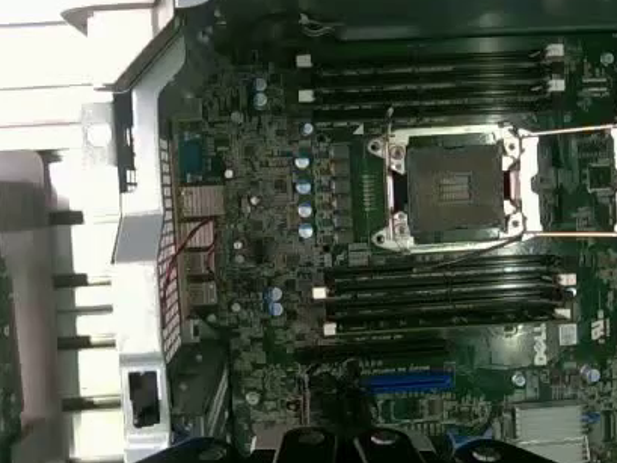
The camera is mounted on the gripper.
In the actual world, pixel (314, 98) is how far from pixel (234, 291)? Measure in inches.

I get 4.9 inches.

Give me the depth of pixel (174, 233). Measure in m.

Looks like 0.319 metres.

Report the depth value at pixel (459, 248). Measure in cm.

About 36.2 centimetres from the camera.

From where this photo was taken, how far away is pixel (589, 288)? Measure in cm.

It's roughly 36.8 centimetres from the lens.

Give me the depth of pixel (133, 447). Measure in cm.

The camera is 21.3 centimetres from pixel (133, 447).

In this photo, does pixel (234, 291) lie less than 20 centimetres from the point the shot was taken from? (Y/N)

N

